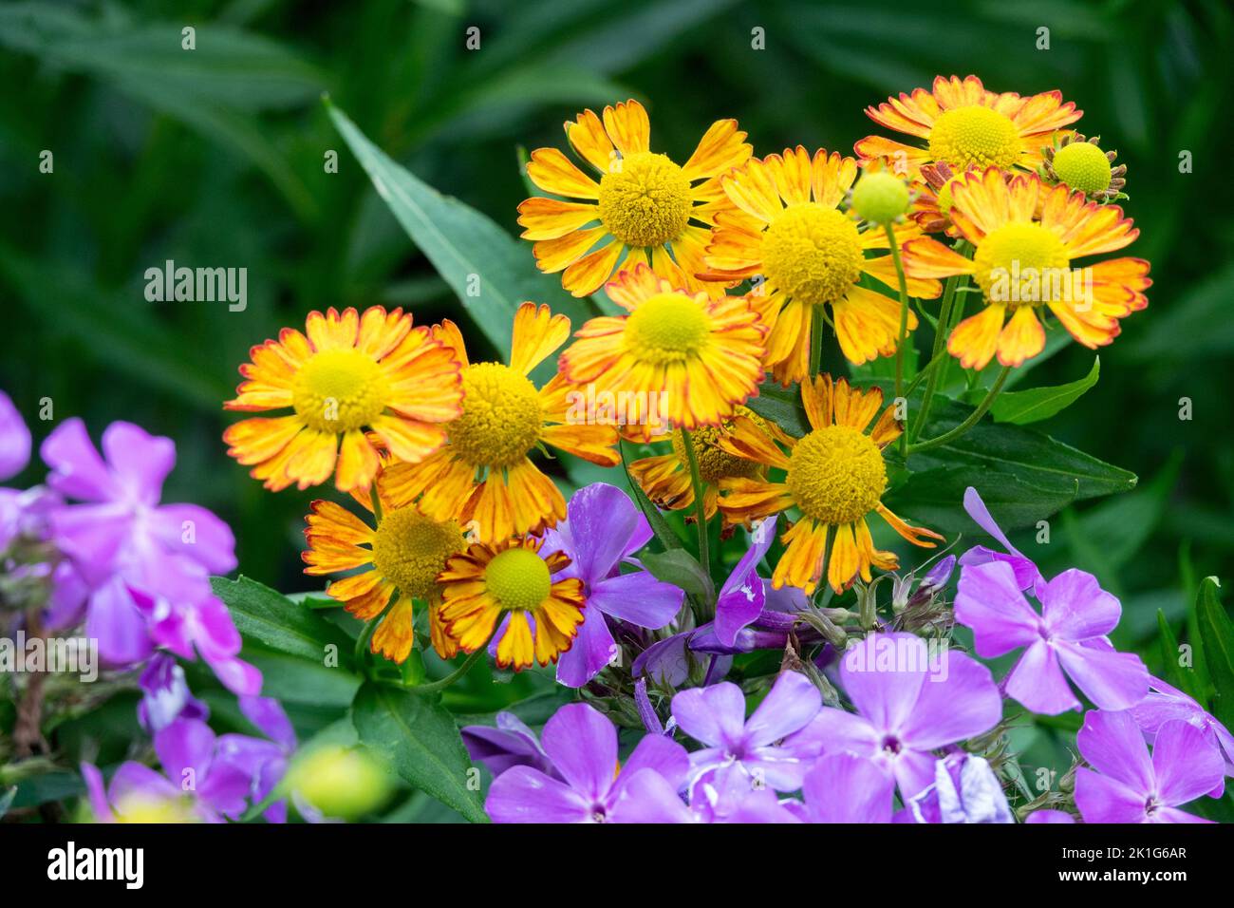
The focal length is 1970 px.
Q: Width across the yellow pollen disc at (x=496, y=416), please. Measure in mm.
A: roughly 17 millimeters
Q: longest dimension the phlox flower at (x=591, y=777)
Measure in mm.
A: roughly 33 millimeters
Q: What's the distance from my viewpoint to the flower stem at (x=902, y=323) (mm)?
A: roughly 336 millimeters
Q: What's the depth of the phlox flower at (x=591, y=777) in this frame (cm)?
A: roughly 33.4 centimeters
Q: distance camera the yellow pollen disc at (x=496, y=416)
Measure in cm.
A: roughly 33.3 centimeters
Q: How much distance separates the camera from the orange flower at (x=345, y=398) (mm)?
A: roughly 325 millimeters
